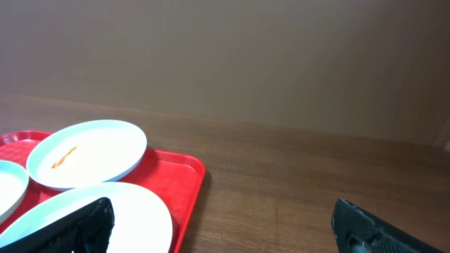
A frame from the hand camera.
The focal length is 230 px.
What is the remaining forward travel for the fingers to reach the back plate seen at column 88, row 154?
Answer: About 28.0 centimetres
Sideways adjustment for the back plate?
Answer: 24.7 centimetres to the left
In this image, is the tray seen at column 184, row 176 less than 60 centimetres from the tips of the fingers?
Answer: Yes
